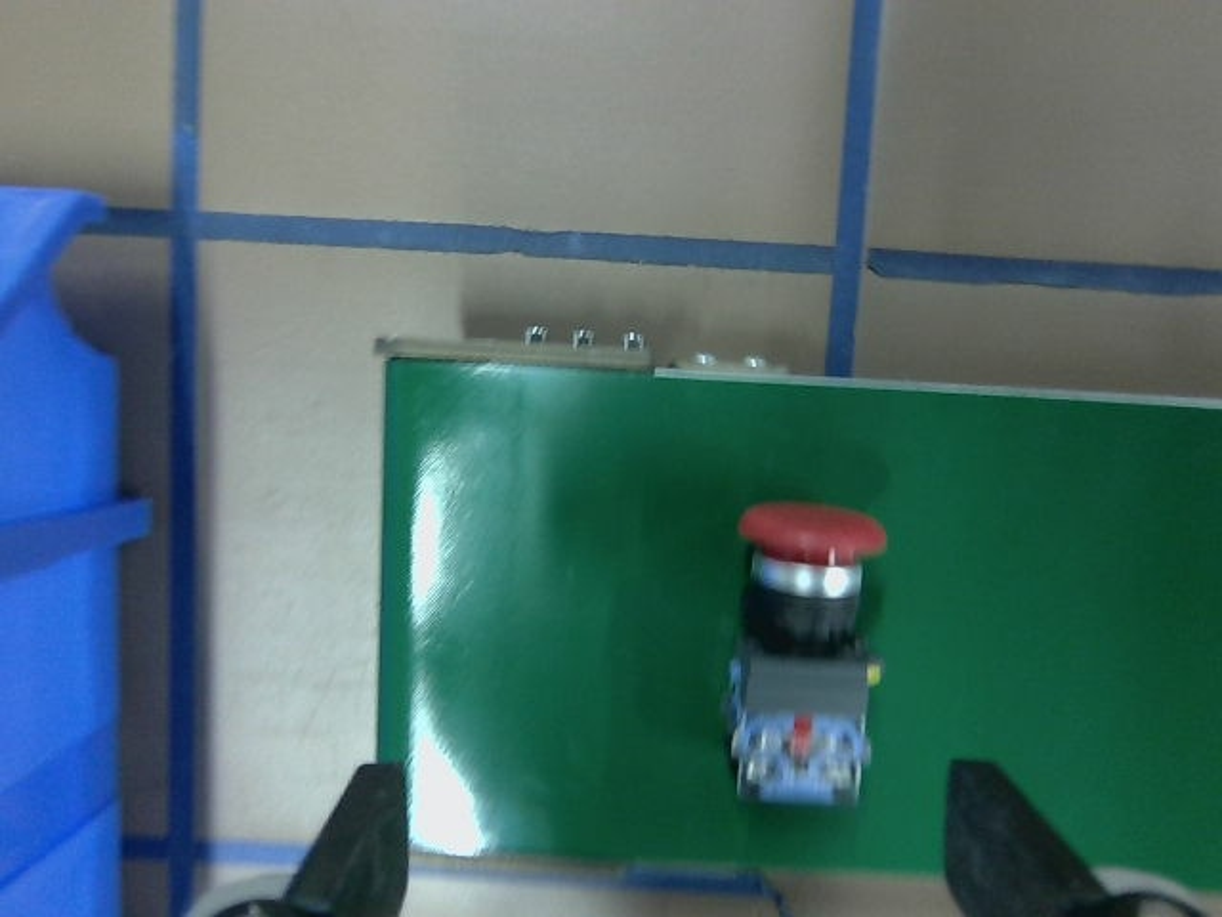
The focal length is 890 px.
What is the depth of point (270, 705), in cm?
33.9
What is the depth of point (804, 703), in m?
0.242
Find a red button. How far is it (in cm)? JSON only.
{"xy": [799, 533], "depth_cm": 24.5}
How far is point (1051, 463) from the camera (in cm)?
25.7
